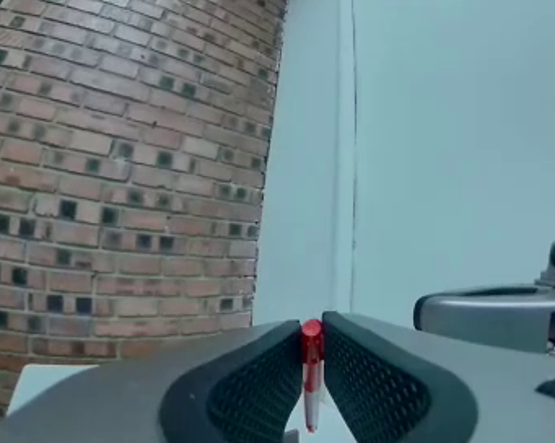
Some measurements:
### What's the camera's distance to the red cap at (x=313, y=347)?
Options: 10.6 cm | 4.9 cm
10.6 cm

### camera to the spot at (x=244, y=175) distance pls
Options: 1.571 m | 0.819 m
0.819 m

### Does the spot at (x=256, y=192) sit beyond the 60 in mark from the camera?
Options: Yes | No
No

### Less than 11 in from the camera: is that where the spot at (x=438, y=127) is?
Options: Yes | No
No

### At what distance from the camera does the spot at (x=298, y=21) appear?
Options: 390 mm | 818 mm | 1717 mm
818 mm

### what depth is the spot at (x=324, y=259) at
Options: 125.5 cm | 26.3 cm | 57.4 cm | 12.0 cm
57.4 cm

